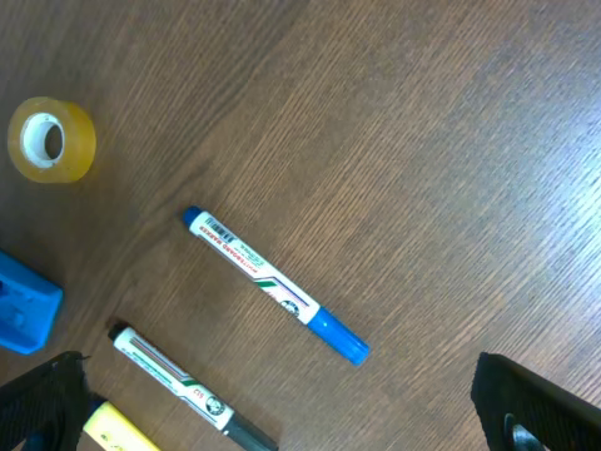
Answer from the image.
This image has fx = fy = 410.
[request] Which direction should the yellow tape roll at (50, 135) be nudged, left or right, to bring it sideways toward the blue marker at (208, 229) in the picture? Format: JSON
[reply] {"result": "right"}
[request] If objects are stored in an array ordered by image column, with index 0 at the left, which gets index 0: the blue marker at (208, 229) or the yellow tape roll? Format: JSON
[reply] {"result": "the yellow tape roll"}
